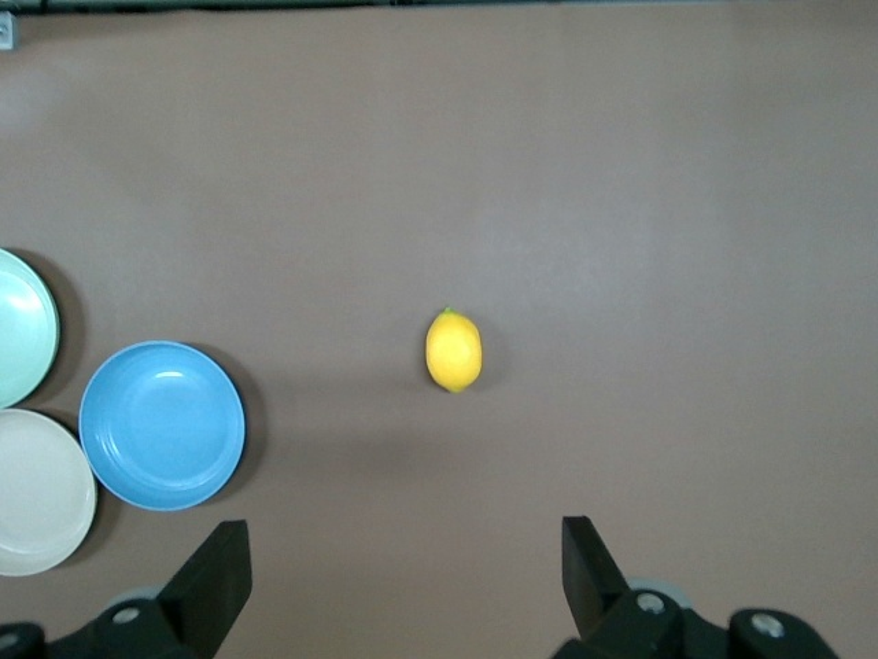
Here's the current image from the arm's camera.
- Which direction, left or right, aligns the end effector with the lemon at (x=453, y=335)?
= right
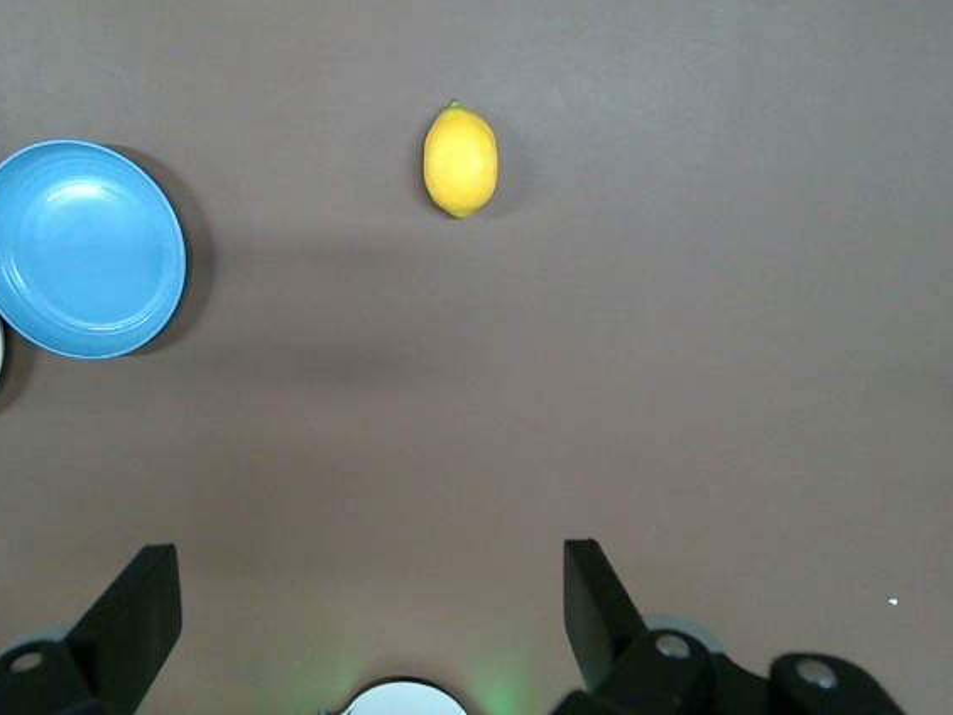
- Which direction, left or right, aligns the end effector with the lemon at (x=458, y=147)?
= right
